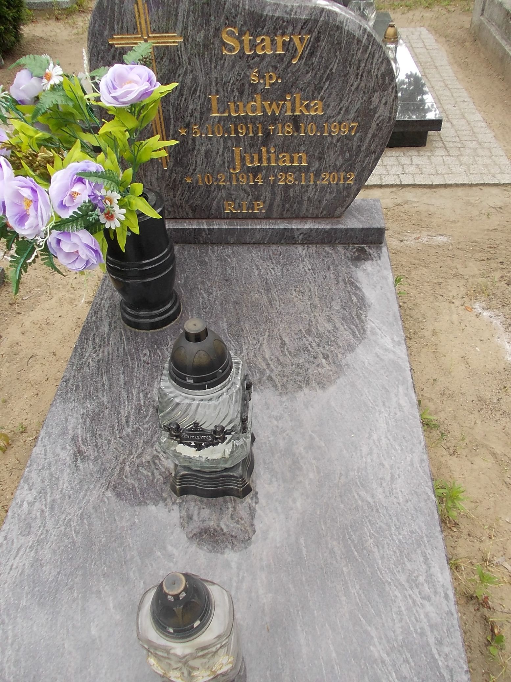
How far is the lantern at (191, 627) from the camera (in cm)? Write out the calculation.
Opposite edges: (189, 572), (189, 681)
True span ≈ 14.9 cm
Span in the image = 681 − 572 = 109 px
Focal length ≈ 550 px
Depth = focal length × true span ÷ span in the image = 550 × 14.9 ÷ 109 = 75.2 cm
